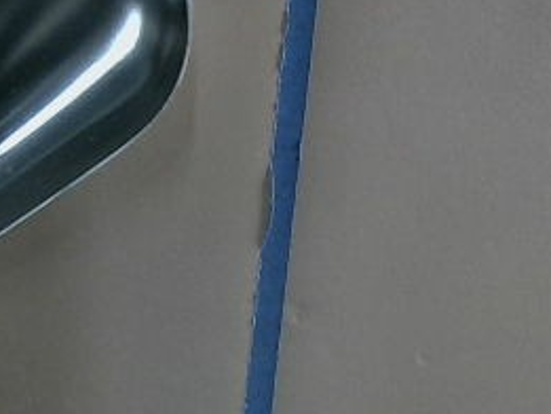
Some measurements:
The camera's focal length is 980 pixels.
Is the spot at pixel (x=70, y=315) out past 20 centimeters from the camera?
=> Yep.
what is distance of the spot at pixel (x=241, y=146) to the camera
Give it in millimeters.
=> 337 millimeters.
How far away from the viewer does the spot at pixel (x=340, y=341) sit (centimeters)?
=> 35.1 centimeters.
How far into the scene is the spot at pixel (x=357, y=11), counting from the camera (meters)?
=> 0.327 meters.
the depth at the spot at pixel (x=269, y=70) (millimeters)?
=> 331 millimeters.
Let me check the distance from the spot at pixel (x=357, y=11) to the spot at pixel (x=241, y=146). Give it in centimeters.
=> 6.1 centimeters.
